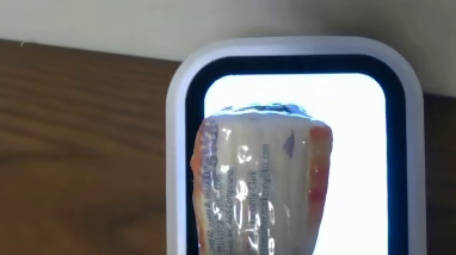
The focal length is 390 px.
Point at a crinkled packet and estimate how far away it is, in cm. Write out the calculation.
Position in the image: (264, 144)
Edge pixels: (198, 239), (315, 239)
Size in pixels = 315 − 198 = 117 px
True size ≈ 2.3 cm
Distance from the camera = focal length × true size ÷ size in pixels = 390 × 2.3 ÷ 117 = 7.7 cm
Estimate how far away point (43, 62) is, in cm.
24.3
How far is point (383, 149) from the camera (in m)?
0.129
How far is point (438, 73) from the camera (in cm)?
20.9
